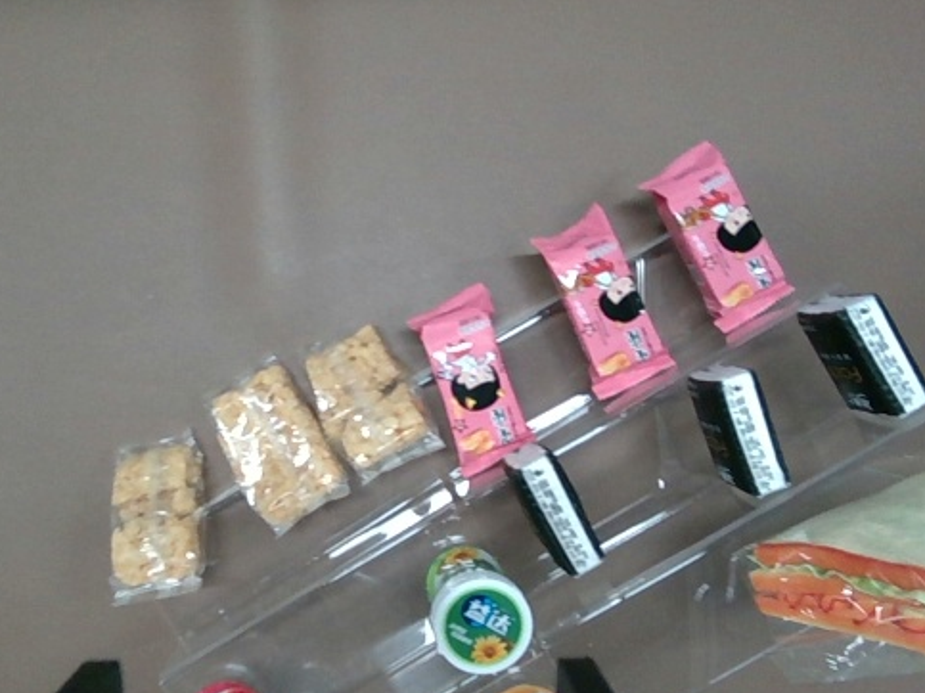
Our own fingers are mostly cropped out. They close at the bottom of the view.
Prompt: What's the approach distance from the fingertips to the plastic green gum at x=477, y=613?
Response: 24.2 cm ahead.

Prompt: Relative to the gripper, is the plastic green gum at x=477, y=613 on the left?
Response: No

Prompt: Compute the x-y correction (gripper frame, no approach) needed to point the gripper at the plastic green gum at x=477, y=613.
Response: It's 5.5 cm right and 8.9 cm down.

